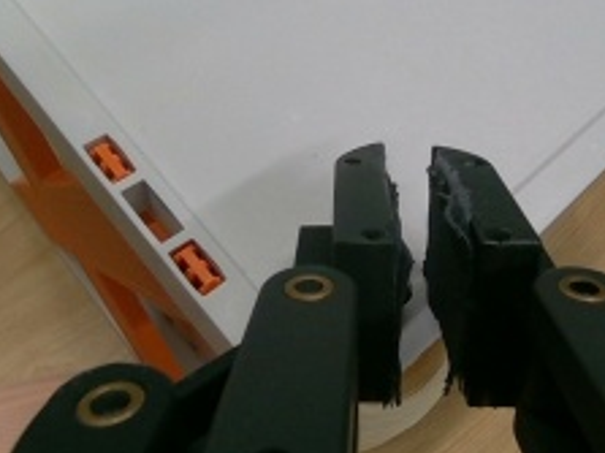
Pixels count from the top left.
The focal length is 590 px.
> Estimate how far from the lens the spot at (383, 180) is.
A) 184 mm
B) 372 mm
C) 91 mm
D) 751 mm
C) 91 mm
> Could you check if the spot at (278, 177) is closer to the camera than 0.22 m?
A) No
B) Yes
B) Yes
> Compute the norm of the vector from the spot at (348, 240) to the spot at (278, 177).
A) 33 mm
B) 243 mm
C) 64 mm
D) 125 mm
A) 33 mm
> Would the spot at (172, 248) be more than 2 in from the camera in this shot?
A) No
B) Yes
B) Yes
